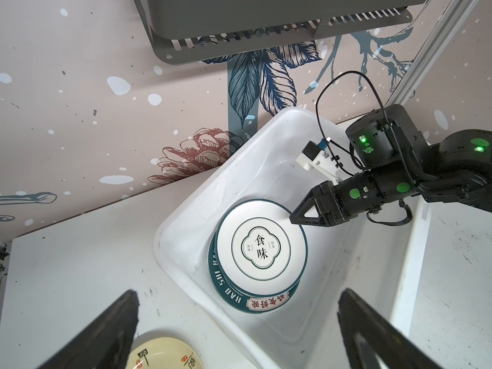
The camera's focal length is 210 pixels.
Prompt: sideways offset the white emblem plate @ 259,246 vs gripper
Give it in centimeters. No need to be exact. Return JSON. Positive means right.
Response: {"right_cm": 5}

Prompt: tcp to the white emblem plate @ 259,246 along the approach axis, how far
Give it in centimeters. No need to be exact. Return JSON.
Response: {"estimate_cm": 26}

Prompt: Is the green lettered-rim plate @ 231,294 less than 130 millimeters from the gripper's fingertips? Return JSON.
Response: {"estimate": false}

